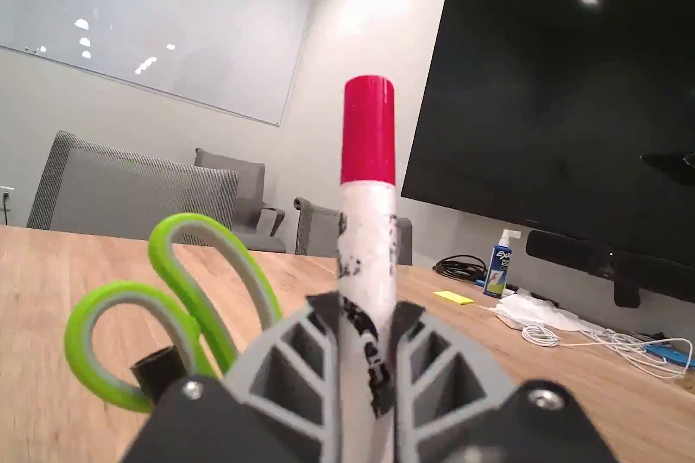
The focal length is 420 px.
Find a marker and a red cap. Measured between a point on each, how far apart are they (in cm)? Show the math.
Marker: at (367, 207), depth ≈ 11.7 cm
Red cap: at (367, 100), depth ≈ 12.4 cm
Gap across the image ≈ 3.2 cm
Depth gap = 12.4 - 11.7 = 0.7 cm
Straight-line distance = √(gap across the image² + depth gap²) = √(3.2² + 0.7²) = 3.3 cm
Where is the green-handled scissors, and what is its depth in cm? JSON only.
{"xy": [190, 320], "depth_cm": 14.7}
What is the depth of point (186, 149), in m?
2.438
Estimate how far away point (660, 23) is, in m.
0.956
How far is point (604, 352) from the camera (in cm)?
78.4
